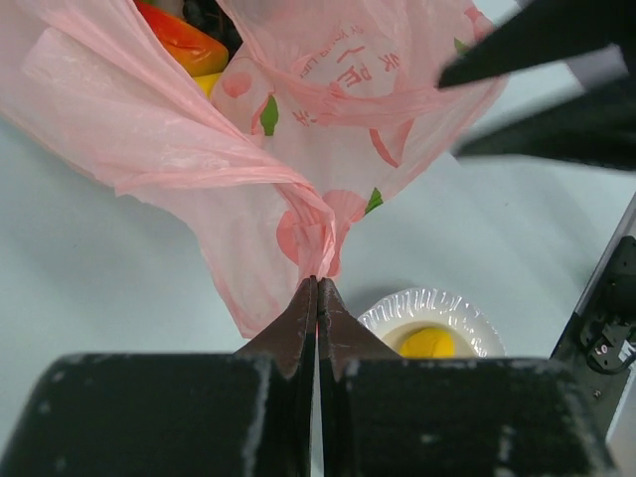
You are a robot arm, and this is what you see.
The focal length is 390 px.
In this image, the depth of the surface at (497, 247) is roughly 18 inches.
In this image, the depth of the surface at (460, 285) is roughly 17 inches.
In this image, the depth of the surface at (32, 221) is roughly 11 inches.
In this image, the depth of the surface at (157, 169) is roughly 6 inches.
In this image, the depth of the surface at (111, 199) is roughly 12 inches.
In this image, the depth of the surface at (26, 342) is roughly 11 inches.
